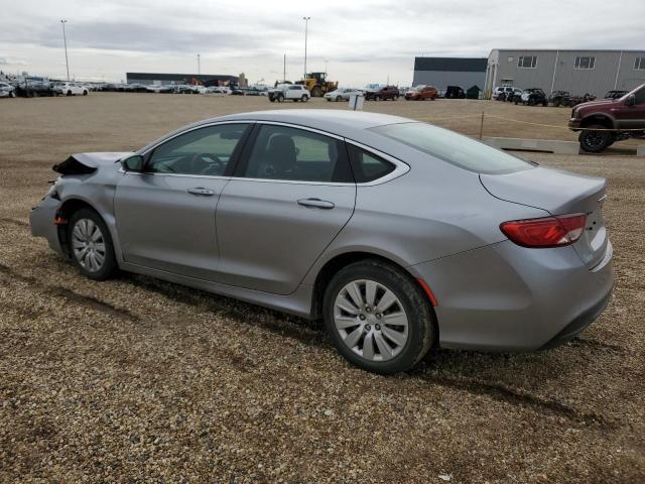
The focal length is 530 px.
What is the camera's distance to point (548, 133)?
21938mm

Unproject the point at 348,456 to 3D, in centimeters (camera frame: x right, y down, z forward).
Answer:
(13, 104, 258)

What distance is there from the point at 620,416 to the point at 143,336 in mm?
3058

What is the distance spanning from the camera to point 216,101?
4869 centimetres

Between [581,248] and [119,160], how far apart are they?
3777mm

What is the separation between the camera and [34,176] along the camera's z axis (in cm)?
1075

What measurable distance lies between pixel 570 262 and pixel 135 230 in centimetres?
325

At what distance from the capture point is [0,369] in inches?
130

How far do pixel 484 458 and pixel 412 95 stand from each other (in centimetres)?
5480

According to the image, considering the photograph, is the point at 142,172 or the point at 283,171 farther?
the point at 142,172

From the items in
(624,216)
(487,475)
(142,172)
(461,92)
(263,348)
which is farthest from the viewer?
(461,92)

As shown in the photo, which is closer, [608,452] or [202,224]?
[608,452]

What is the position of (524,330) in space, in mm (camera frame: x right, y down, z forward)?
(1069, 467, 2803)

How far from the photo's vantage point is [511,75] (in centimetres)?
6681

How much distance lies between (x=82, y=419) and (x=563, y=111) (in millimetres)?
44027

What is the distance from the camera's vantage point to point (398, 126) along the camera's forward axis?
3.72 m

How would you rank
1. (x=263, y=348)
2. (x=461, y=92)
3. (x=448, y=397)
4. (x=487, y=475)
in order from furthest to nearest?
(x=461, y=92), (x=263, y=348), (x=448, y=397), (x=487, y=475)

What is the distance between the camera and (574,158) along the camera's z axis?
14523mm

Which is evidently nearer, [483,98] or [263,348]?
[263,348]

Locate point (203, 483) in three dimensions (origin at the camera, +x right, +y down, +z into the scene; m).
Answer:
(-0.54, 1.09, 2.39)

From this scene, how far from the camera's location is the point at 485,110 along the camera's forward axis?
3731 centimetres

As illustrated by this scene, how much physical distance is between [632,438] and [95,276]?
4242 mm

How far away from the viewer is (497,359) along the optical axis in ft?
11.6
